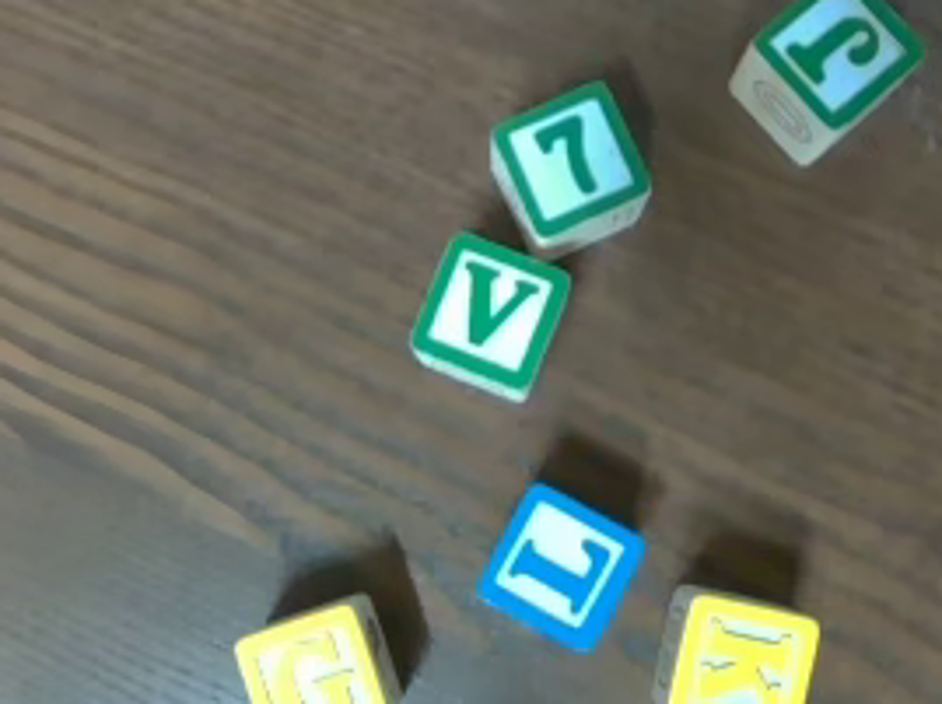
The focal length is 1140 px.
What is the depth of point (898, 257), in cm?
29.0
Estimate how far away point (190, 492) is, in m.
0.30
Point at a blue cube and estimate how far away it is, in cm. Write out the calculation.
Pixel: (562, 569)
Opposite edges: (506, 539), (621, 599)
Size in pixels = √((621 - 506)² + (599 - 539)²) = 130 px
Actual size ≈ 3.0 cm
Distance = focal length · actual size / size in pixels = 1140 · 3.0 / 130 = 26.3 cm
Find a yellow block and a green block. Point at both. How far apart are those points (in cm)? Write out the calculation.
Yellow block: at (313, 660), depth ≈ 26.5 cm
Green block: at (492, 309), depth ≈ 26.6 cm
Offset across the image ≈ 9.1 cm
Depth offset = 26.6 - 26.5 = 0.1 cm
Total distance = √(offset across the image² + depth offset²) = √(9.1² + 0.1²) = 9.1 cm
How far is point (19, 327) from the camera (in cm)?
30.3
